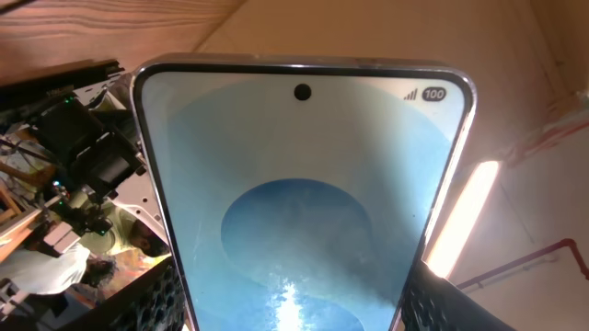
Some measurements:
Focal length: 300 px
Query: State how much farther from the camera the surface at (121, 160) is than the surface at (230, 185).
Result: 13.0 in
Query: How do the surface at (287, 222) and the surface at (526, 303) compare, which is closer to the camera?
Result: the surface at (287, 222)
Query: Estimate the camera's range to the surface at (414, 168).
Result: 2.9 in
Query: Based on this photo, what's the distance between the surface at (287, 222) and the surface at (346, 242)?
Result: 0.7 in
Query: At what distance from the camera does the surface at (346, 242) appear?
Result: 3.4 in
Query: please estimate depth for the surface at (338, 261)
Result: 3.5 in
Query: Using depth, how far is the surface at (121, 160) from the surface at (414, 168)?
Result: 16.8 in
